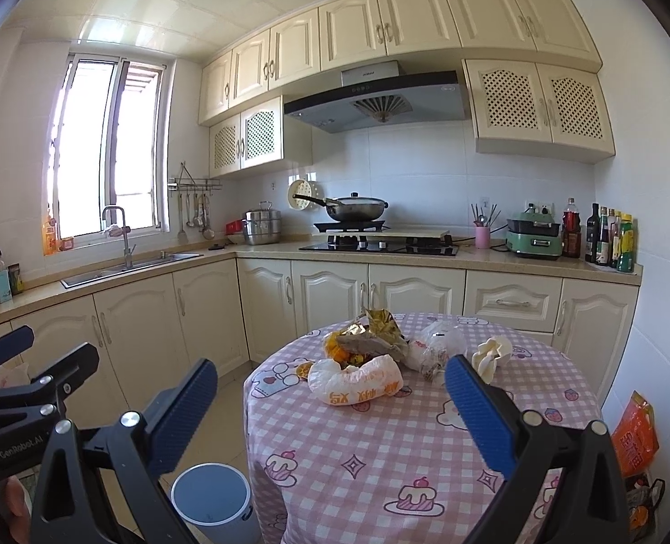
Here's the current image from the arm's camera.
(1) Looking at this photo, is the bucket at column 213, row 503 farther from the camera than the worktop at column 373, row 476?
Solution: Yes.
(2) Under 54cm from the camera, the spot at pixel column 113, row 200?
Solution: No.
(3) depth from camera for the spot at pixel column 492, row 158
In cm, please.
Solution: 128.6cm.
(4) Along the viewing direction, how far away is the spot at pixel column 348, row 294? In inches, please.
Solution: 48.8in.
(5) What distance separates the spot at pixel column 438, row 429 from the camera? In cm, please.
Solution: 28.5cm.
